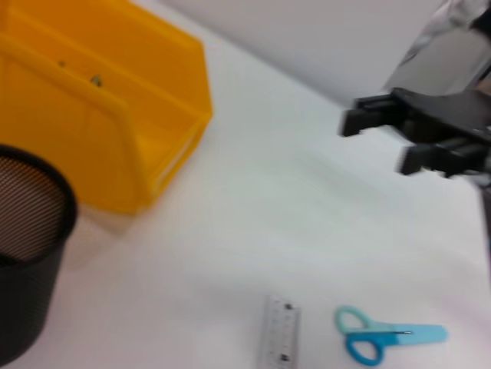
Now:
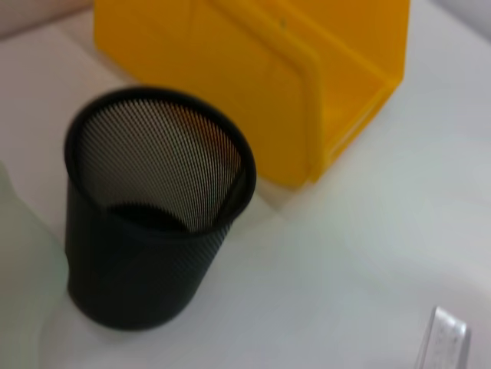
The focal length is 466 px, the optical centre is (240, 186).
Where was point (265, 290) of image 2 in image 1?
[115, 310]
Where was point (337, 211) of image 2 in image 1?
[176, 229]
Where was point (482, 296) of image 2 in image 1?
[305, 278]
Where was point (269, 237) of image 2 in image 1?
[115, 262]
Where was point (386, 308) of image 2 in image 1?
[227, 304]
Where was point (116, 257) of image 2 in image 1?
out of view
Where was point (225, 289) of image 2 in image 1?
[75, 317]
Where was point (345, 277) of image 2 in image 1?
[189, 285]
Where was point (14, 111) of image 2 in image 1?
out of view
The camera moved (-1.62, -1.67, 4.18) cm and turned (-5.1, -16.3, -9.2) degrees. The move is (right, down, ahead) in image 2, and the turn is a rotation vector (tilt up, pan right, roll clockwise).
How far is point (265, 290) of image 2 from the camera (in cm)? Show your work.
In image 1: (115, 310)
Lens distortion: small
With the camera's turn undone = (115, 310) rotated by (5.1, 16.3, 9.2) degrees = (237, 253)
Parallax in y = 253 − 290 = -37 px
Pixels from centre = 253 − 186 = 67 px
Depth = (focal length × move down − pixels from centre × move ahead) / parallax = (466 × (-1.67) − 67 × 4.18) / (-37) = (-778.22 − 280.06) / (-37) = -1058.28 / (-37) = 28.6 cm
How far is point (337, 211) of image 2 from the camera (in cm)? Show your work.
In image 1: (176, 229)
Lens distortion: small
With the camera's turn undone = (176, 229) rotated by (5.1, 16.3, 9.2) degrees = (306, 187)
Parallax in x = 306 − 337 = -31 px
Pixels from centre = 306 − 240 = 66 px
Depth = (focal length × move right − pixels from centre × move ahead) / parallax = (466 × (-1.62) − 66 × 4.18) / (-31) = (-754.92 − 275.88) / (-31) = -1030.8 / (-31) = 33.3 cm
